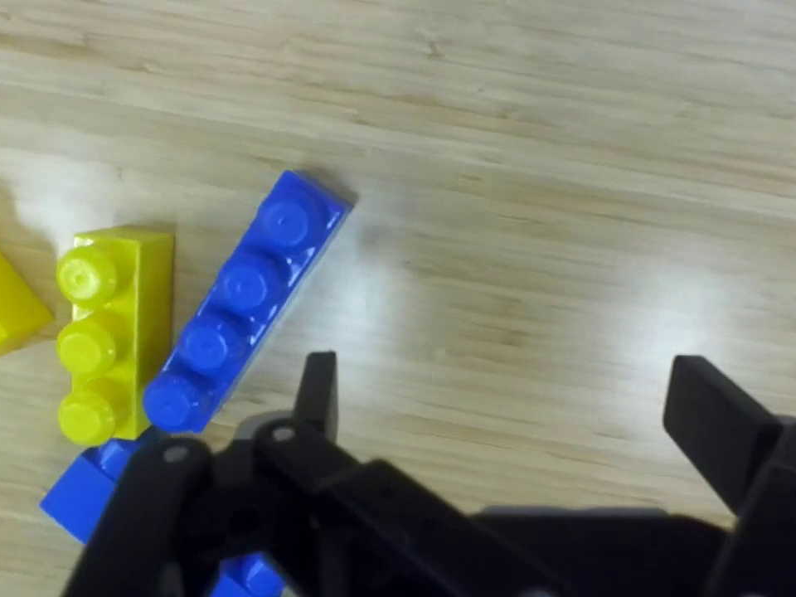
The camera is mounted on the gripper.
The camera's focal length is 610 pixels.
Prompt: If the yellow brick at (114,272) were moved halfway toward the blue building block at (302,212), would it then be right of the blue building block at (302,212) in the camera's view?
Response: no

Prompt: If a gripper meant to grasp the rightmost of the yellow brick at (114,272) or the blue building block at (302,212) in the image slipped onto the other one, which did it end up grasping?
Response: the yellow brick

